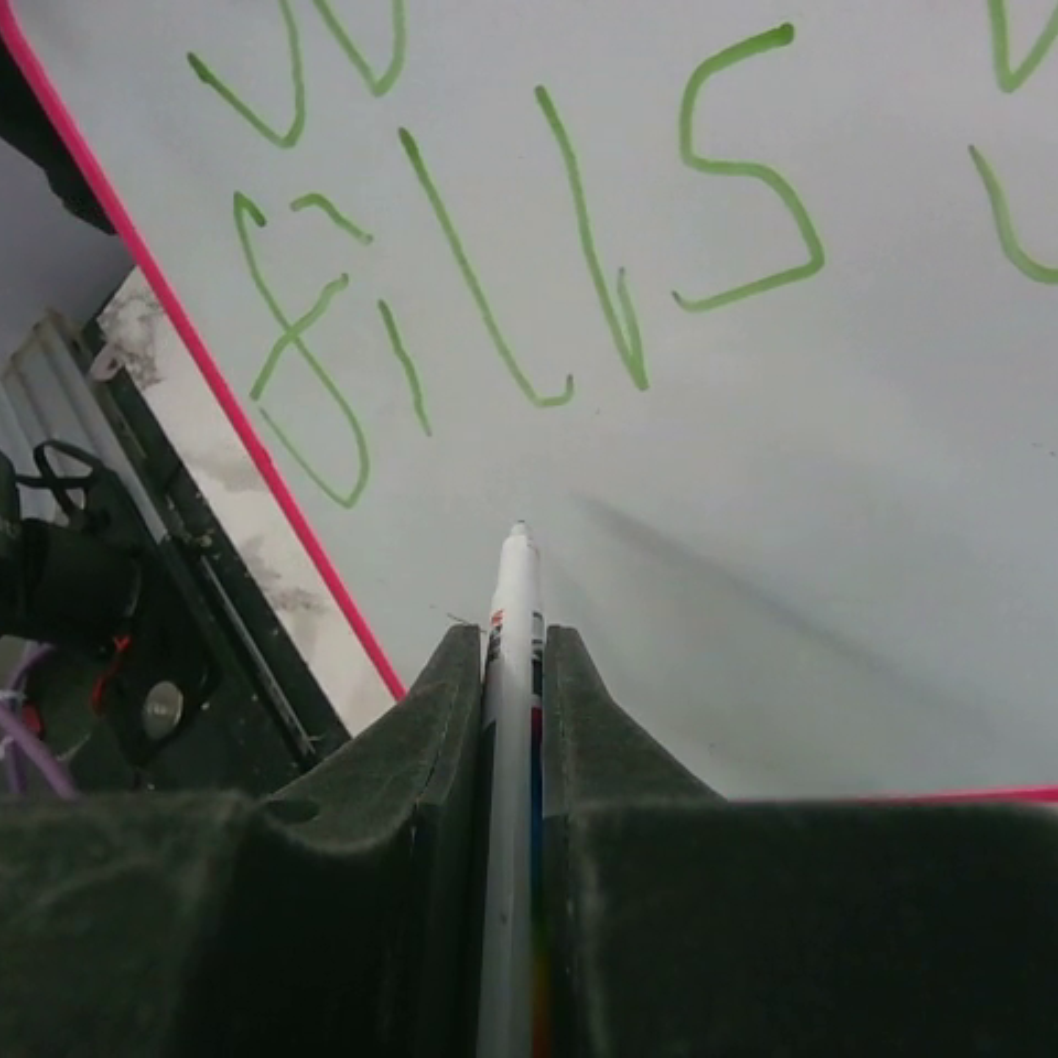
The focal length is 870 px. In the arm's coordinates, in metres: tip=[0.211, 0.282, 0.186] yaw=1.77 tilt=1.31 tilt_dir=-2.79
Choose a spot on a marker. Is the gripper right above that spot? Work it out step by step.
Marker: at (510, 585)
Spot straight below the gripper: (750, 748)
Offset right in the image ≈ -0.006 m
Offset up in the image ≈ 0.015 m
Image right, in the arm's axes = (cos(yaw), sin(yaw)) = (cos(1.77), sin(1.77)) = (-0.198, 0.980)
Image up, in the arm's axes = (-sin(yaw), cos(yaw)) = (-0.980, -0.198)
Move = offset right × image right + offset up × image up = -0.006 × (-0.198, 0.980) + 0.015 × (-0.980, -0.198) = (-0.014, -0.009) m
New position = tip + move = (0.211, 0.282) + (-0.014, -0.009) = (0.197, 0.273) m
Distance to move = √((-0.014)² + (-0.009)²) = 0.017 m
Lined up (within 0.02 m)? 0.017 < 0.02, so yes
